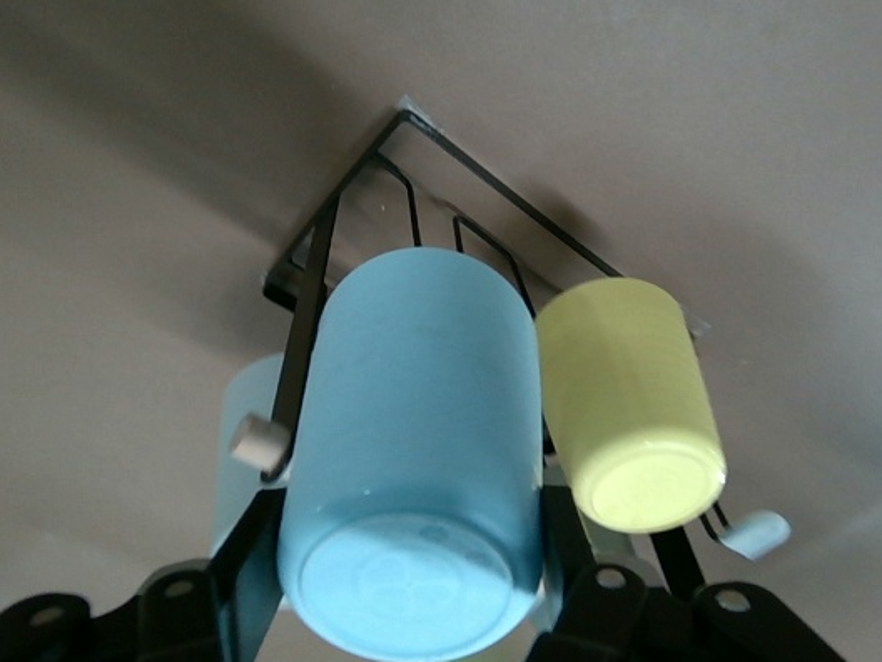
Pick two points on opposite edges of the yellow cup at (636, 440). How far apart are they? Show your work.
Actual size: about 10.6 cm
Edges: (589, 281), (663, 529)
Apparent size = sqrt((663 - 589)^2 + (529 - 281)^2) = 259 px
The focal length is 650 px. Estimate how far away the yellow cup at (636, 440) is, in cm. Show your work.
Depth = focal length * actual size / apparent size = 650 * 10.6 / 259 = 26.6 cm
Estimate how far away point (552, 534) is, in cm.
13.3
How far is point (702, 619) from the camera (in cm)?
10.3
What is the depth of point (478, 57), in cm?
31.0
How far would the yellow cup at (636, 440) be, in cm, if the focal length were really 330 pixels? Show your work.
Depth = focal length * actual size / apparent size = 330 * 10.6 / 259 = 13.5 cm
